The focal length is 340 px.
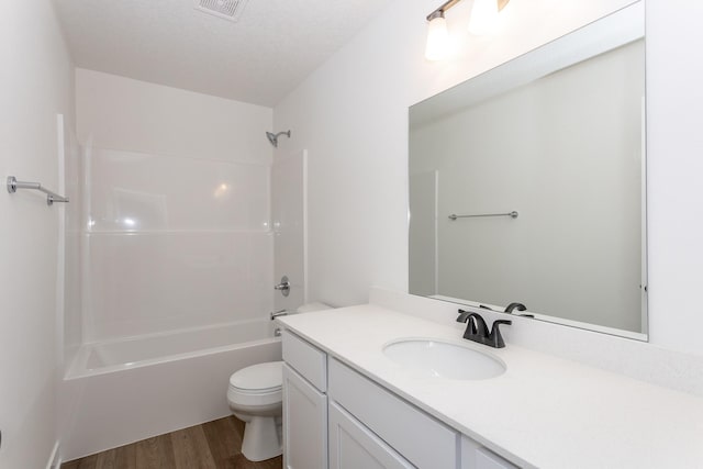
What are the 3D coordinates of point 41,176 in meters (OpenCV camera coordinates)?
(-1.36, -0.26, 1.48)

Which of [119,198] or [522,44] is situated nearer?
[522,44]

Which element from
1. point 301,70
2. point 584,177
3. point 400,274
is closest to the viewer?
point 584,177

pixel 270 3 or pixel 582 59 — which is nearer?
pixel 582 59

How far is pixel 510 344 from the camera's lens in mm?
1166

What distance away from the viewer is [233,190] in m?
3.08

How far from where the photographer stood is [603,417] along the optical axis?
691 millimetres

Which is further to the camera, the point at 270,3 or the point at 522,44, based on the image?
the point at 270,3

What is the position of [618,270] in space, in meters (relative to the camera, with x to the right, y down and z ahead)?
(0.77, 0.10, 0.97)

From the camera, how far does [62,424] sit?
1.80 m

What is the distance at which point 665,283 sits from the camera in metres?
0.86

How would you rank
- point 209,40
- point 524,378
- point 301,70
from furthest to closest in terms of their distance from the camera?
1. point 301,70
2. point 209,40
3. point 524,378

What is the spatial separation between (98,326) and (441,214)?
259 cm

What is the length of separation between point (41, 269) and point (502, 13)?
2.18 metres

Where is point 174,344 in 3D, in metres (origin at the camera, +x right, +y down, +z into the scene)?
(-1.44, 0.89, 2.74)

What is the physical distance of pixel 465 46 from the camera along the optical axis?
4.50 feet

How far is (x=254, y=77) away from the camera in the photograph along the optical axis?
2562 millimetres

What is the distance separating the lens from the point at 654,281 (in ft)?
2.90

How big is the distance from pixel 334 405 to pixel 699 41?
4.69 feet

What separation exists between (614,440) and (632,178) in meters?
0.69

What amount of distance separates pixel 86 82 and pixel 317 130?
1.73 metres

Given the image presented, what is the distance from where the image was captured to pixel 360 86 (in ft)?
6.50

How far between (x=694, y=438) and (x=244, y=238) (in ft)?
9.85
